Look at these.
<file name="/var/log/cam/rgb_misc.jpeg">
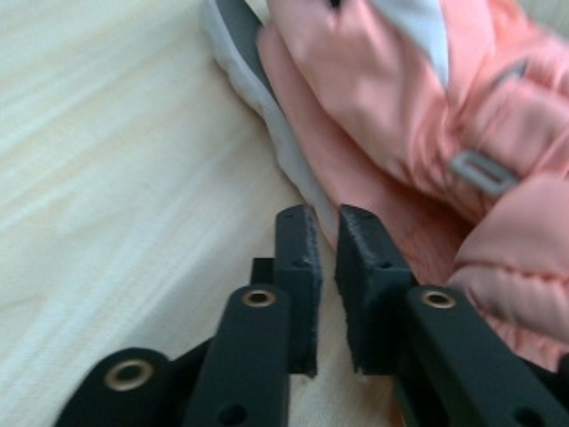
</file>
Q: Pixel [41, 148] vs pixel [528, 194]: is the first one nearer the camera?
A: Nope.
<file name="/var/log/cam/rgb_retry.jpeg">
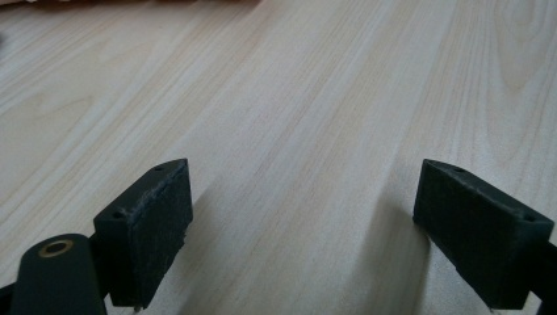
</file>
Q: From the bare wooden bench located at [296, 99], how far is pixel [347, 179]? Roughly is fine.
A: 44 mm.
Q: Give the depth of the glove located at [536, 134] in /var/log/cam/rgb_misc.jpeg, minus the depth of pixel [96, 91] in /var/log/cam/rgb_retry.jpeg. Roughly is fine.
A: -42 mm.
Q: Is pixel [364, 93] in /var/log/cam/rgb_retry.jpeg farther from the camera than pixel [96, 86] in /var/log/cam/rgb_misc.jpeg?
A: Nope.
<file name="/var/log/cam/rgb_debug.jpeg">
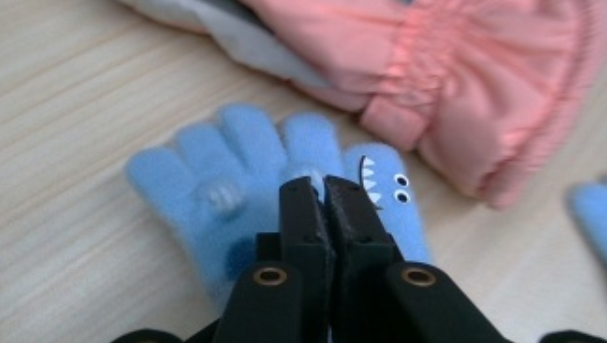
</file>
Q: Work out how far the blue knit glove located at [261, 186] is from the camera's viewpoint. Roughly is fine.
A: 129 mm.
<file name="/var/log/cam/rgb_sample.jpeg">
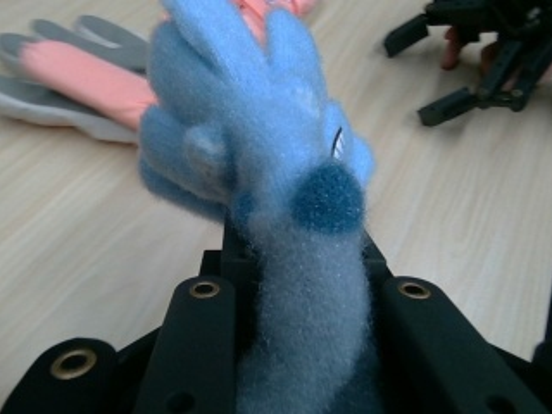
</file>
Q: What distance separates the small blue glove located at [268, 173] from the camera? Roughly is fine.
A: 80 mm.
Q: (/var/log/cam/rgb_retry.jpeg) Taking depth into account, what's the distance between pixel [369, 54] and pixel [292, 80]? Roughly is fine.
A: 43 mm.
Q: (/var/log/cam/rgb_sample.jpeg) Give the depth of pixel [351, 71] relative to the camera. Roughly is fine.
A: 349 mm.
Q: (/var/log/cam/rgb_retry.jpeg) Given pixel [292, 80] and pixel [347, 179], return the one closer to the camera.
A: Pixel [347, 179].
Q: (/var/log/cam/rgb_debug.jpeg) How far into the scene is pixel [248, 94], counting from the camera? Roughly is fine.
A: 174 mm.
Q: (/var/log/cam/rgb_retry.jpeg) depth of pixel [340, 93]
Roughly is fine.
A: 131 mm.
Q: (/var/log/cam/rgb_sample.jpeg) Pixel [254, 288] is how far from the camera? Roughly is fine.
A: 79 mm.
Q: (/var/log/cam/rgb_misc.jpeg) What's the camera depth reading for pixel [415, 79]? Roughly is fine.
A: 109 mm.
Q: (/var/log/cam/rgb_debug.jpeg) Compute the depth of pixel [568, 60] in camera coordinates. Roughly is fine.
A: 135 mm.
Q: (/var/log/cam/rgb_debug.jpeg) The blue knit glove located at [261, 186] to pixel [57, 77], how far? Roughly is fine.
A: 104 mm.
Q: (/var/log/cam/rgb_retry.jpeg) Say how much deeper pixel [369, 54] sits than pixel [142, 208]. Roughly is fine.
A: 78 mm.
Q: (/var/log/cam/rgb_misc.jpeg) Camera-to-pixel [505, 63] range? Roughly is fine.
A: 115 mm.
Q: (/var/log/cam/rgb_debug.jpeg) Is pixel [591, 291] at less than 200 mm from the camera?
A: Yep.
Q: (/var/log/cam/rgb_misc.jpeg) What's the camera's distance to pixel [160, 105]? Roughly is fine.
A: 173 mm.
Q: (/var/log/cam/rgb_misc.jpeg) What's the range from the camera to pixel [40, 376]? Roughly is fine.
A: 119 mm.
